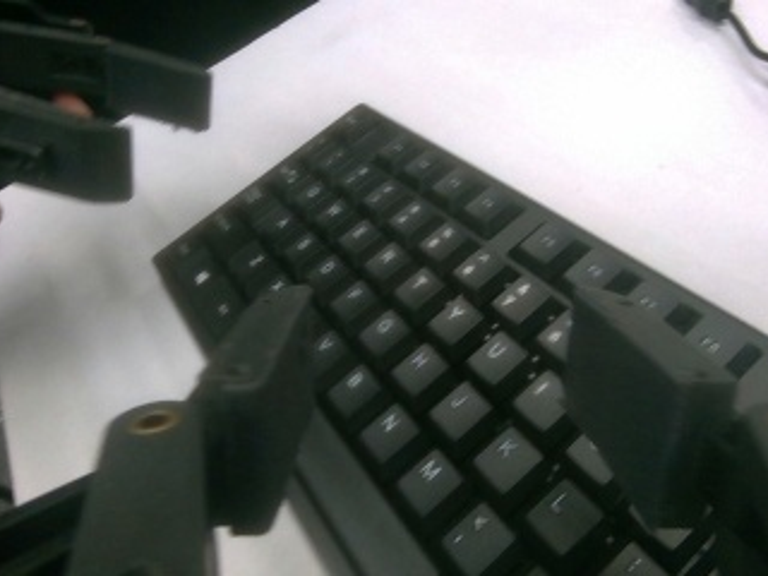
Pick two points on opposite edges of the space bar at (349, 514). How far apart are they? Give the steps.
Real span ≈ 1.6 cm
Endpoints: (331, 527), (380, 492)
Span in pixels = √((380 - 331)² + (527 - 492)²) = 60 px
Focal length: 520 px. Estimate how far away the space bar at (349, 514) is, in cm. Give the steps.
Depth = focal length · real span / span in pixels = 520 · 1.6 / 60 = 13.9 cm
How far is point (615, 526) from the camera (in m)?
0.121
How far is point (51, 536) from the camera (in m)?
0.060
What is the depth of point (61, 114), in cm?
13.8
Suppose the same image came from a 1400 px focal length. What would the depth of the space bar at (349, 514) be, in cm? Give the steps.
Depth = focal length · real span / span in pixels = 1400 · 1.6 / 60 = 37.3 cm
